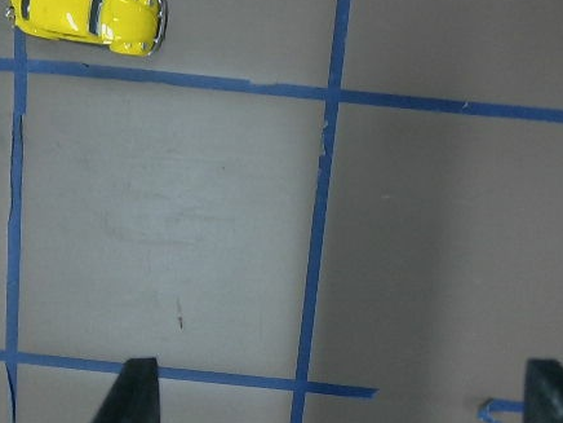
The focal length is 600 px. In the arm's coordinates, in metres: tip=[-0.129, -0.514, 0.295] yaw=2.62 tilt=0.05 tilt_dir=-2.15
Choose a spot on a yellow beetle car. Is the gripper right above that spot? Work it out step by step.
Yellow beetle car: pixel (56, 7)
Where the gripper would land: (308, 207)
Error right in the image ~ -0.175 m
Error up in the image ~ 0.151 m
Image right, in the arm's axes = (cos(yaw), sin(yaw)) = (cos(2.62), sin(2.62)) = (-0.867, 0.498)
Image up, in the arm's axes = (-sin(yaw), cos(yaw)) = (-0.498, -0.867)
Move = error right * image right + error up * image up = -0.175 * (-0.867, 0.498) + 0.151 * (-0.498, -0.867) = (0.077, -0.218) m
New position = tip + move = (-0.129, -0.514) + (0.077, -0.218) = (-0.052, -0.732) m
Distance to move = sqrt(0.077**2 + (-0.218)**2) = 0.231 m
Lined up (within 0.02 m)? 0.231 >= 0.02, so no
